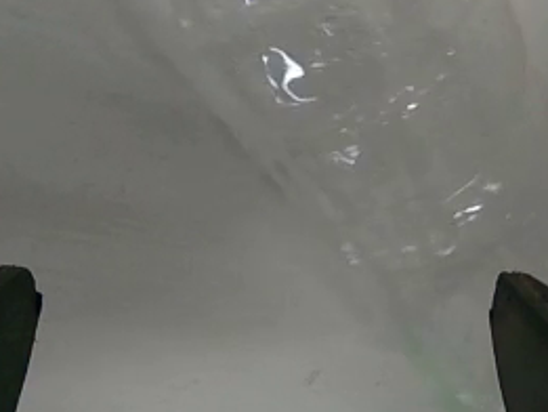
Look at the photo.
Measured from the camera, pixel [332, 97] is 21 cm away.
Measured from the camera, pixel [40, 255] is 21 cm away.
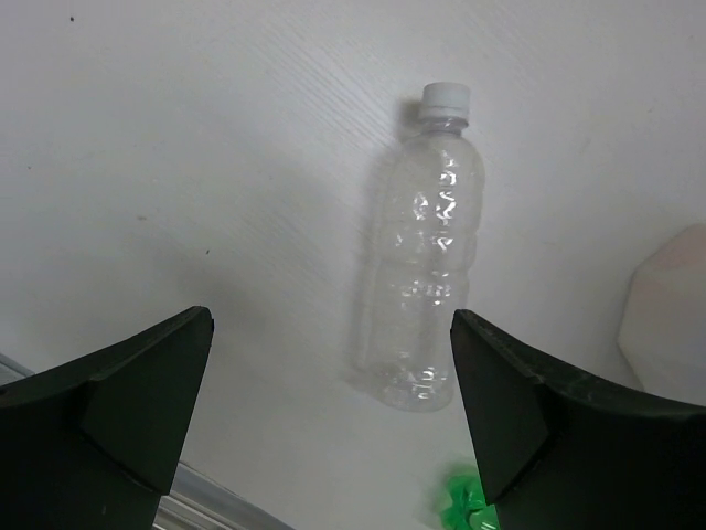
Measured from the camera, pixel [450, 484] is 36 cm away.
Measured from the camera, pixel [259, 198] is 30 cm away.
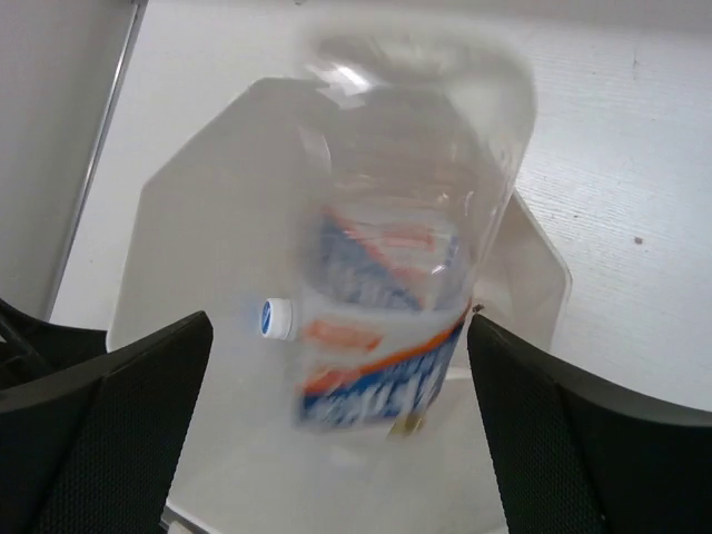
Measured from the camera, pixel [197, 241] is 25 cm away.
Measured from the camera, pixel [448, 16] is 46 cm away.
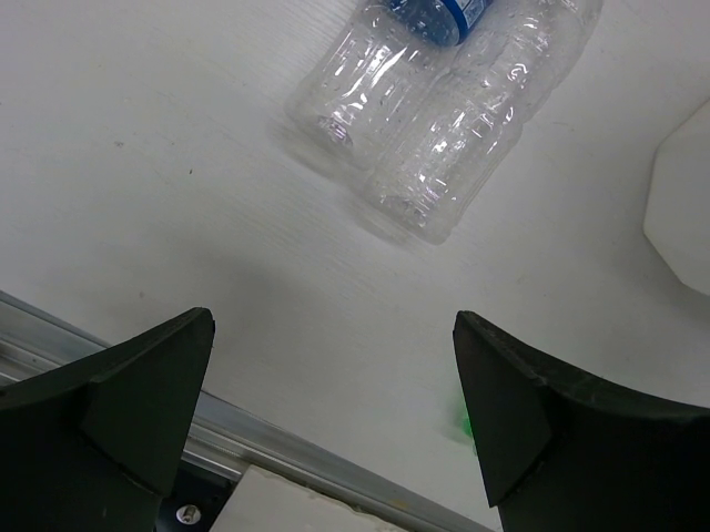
Measured from the camera, pixel [456, 95] is 26 cm away.
Measured from the camera, pixel [53, 57] is 27 cm away.
